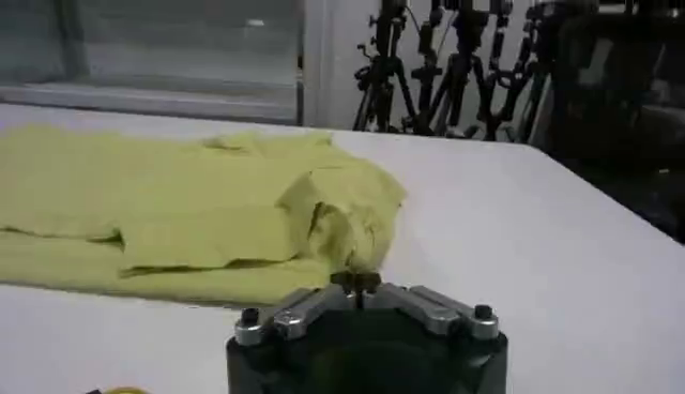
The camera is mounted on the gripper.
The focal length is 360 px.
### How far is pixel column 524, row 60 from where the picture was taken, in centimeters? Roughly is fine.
About 129 centimeters.

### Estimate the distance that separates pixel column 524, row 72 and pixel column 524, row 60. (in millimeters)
About 68 millimeters.

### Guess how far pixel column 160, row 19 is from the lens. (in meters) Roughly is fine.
About 1.30 meters.

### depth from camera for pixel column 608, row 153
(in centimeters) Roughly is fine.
About 78 centimeters.

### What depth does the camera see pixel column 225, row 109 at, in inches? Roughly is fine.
About 41 inches.

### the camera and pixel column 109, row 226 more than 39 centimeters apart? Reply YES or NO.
NO.

